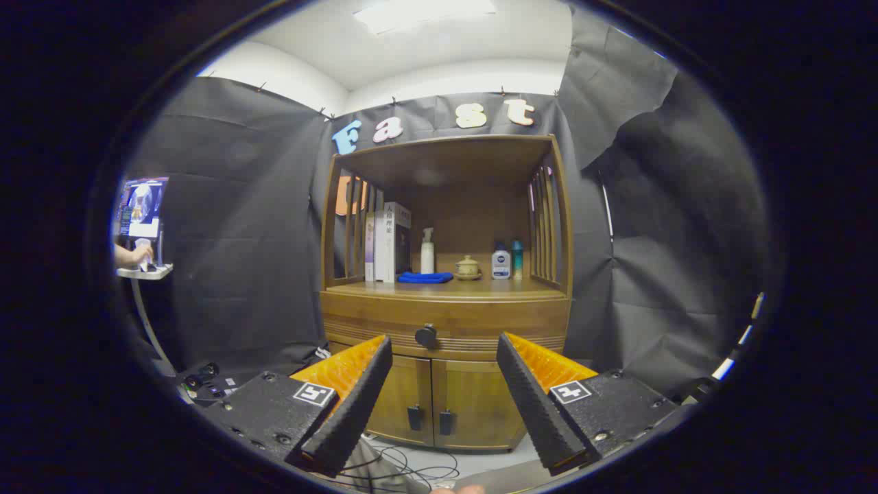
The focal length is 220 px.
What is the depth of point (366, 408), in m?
0.072
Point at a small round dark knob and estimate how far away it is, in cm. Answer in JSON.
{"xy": [425, 335], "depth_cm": 36.4}
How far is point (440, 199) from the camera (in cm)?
77.6
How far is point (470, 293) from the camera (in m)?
0.459
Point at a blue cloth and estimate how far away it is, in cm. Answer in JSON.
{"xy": [409, 276], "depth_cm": 64.1}
